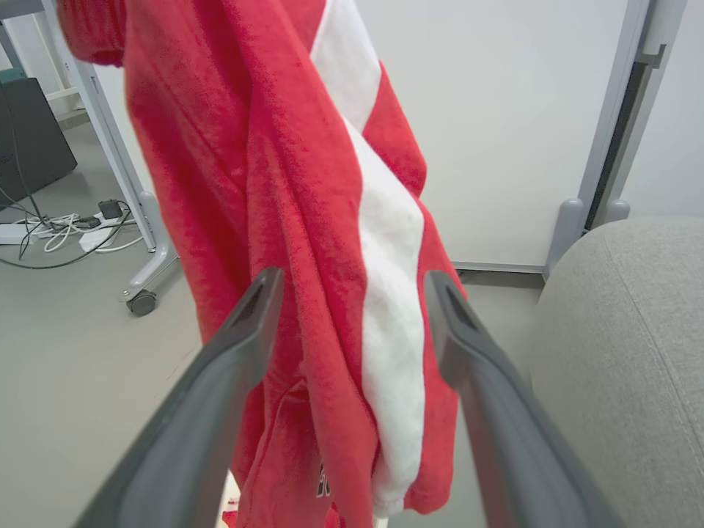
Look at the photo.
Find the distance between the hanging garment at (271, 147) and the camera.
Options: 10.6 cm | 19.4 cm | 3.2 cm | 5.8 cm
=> 10.6 cm
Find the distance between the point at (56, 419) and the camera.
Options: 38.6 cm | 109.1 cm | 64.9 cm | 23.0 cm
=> 64.9 cm
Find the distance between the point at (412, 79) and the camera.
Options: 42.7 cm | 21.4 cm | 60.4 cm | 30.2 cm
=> 60.4 cm
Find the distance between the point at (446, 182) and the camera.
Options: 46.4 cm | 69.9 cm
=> 69.9 cm
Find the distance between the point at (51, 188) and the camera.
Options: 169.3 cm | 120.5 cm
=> 169.3 cm
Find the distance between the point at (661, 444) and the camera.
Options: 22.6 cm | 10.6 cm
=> 22.6 cm
